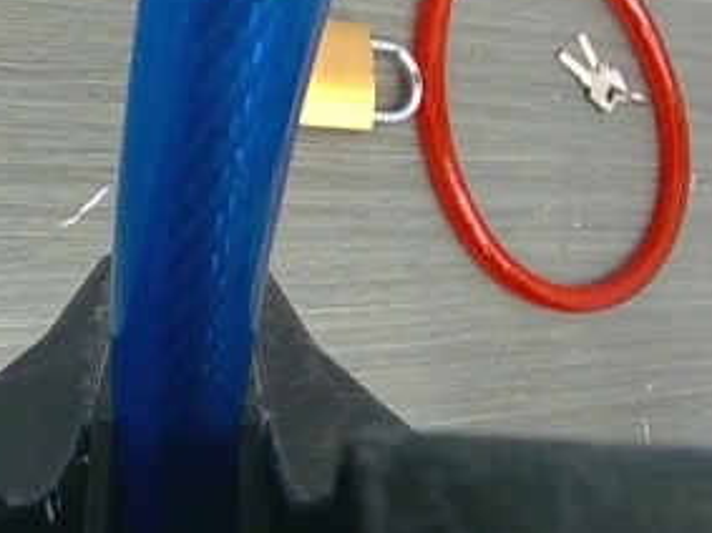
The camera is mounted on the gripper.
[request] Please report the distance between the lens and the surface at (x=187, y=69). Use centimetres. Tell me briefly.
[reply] Approximately 6.2 cm.
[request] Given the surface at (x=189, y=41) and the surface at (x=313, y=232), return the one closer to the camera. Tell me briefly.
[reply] The surface at (x=189, y=41).
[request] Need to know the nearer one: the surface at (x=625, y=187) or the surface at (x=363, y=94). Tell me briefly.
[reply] The surface at (x=363, y=94) is closest.
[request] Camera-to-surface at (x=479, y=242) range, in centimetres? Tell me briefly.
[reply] Somewhere near 46.5 cm.
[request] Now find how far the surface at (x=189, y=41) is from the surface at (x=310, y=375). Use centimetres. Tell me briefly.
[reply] ~4.6 cm
